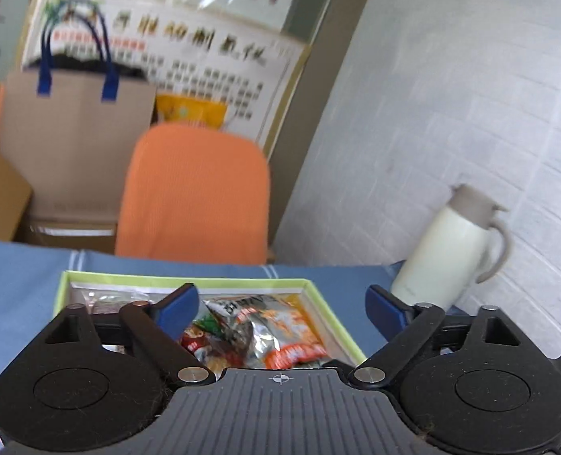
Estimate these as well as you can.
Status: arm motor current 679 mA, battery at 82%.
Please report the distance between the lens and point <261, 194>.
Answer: Its depth is about 76.2 centimetres.
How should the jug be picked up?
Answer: Grip it firmly by its handle and keep it upright in case there is liquid inside.
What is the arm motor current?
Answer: 679 mA
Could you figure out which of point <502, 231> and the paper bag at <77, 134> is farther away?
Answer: The paper bag at <77, 134> is the farther one.
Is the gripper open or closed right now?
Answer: The gripper is open, with its two fingers spread well apart.
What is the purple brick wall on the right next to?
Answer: The wall is white, not purple.
